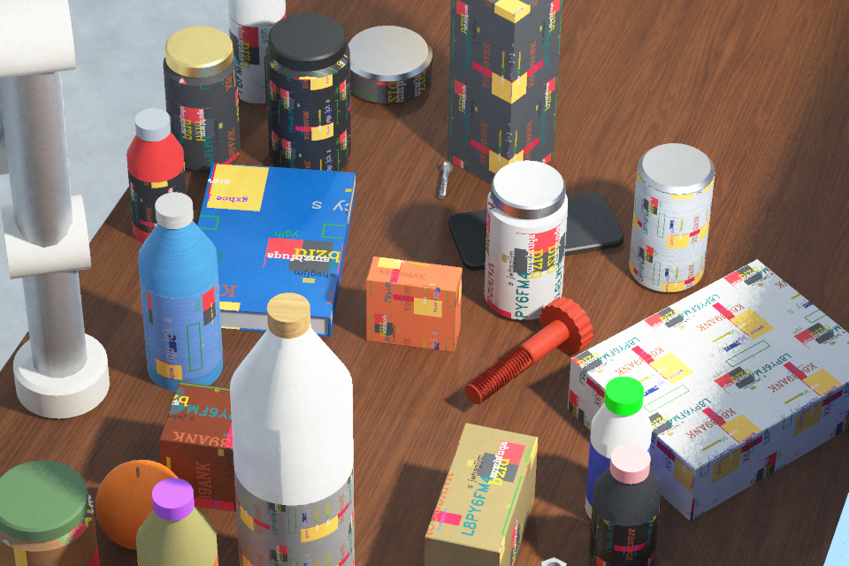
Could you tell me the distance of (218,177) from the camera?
239.7cm

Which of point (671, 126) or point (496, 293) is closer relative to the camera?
point (496, 293)

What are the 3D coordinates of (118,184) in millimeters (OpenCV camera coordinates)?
(-421, -136, 3661)

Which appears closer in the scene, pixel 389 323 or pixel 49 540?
pixel 49 540

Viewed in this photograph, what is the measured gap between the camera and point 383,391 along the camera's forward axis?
2.233 metres

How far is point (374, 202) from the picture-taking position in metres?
2.410

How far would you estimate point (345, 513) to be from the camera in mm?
1967

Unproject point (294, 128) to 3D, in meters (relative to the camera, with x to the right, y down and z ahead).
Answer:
(-0.116, -0.138, 2.385)

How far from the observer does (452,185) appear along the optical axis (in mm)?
2428

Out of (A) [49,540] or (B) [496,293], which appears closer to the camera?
(A) [49,540]

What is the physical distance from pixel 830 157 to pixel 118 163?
1.471 metres

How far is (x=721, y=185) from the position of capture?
95.75 inches

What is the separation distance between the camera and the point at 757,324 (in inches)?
86.98

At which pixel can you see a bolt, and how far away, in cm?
(555, 332), 224.0 cm

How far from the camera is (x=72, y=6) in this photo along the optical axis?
3957 mm

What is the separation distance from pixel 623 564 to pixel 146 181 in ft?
1.841

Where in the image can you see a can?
[389,65]

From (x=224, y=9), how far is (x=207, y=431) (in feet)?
6.356

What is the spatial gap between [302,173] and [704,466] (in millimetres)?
514
